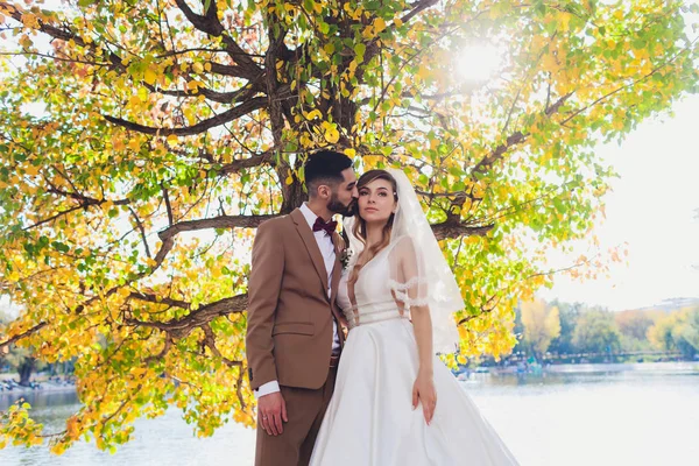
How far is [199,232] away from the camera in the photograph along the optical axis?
8680 mm

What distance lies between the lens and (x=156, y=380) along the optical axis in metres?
7.61

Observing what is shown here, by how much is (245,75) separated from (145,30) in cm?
90

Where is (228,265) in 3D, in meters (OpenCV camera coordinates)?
(-1.58, 0.42, 8.56)

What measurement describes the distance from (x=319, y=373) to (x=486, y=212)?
4.20 m

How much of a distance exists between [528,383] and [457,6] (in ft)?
182

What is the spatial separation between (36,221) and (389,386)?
4.23m

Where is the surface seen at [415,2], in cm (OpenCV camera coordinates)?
(51, -178, 504)

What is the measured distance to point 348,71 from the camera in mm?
4703

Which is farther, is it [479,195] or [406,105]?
[479,195]

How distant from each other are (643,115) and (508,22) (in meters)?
1.92

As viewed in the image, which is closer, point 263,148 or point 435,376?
point 435,376

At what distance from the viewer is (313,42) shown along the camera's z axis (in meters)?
3.79

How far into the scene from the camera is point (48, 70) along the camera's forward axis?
6.73 meters

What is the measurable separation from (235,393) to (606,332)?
79317mm

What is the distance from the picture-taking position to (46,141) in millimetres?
6031

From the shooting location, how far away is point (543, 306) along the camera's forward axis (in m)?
77.0

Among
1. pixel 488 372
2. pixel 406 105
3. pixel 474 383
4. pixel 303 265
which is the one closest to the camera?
pixel 303 265

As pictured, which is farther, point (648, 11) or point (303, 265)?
point (648, 11)

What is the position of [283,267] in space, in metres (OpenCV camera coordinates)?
(-0.31, 0.16, 3.08)

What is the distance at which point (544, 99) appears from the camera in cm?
706

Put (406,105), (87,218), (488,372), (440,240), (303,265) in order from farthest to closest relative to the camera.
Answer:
(488,372) → (87,218) → (440,240) → (406,105) → (303,265)

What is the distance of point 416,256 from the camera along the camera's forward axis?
3283 millimetres
